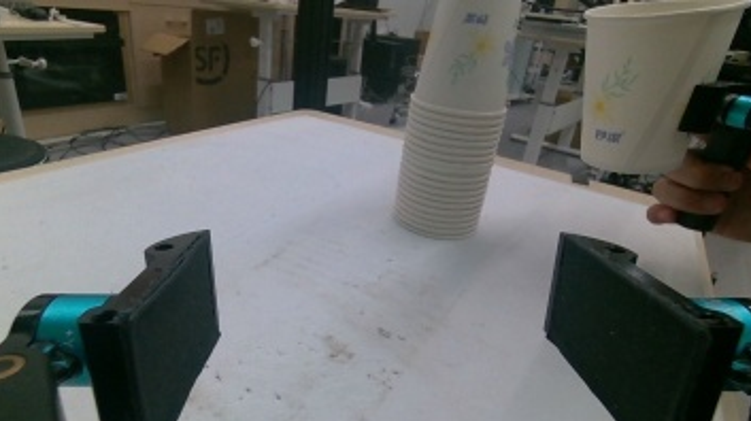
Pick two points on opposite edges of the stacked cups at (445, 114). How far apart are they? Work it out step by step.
Actual span: about 6.7 cm
Edge pixels: (410, 109), (503, 123)
Apparent span = sqrt((503 - 410)^2 + (123 - 109)^2) = 94 px
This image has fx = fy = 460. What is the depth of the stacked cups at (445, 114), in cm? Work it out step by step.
Distance = focal length * actual span / apparent span = 460 * 6.7 / 94 = 32.8 cm
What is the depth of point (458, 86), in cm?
31.5
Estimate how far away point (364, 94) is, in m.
3.824
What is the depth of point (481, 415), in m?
0.212
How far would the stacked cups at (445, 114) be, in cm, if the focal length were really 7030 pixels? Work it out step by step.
Distance = focal length * actual span / apparent span = 7030 * 6.7 / 94 = 501.1 cm
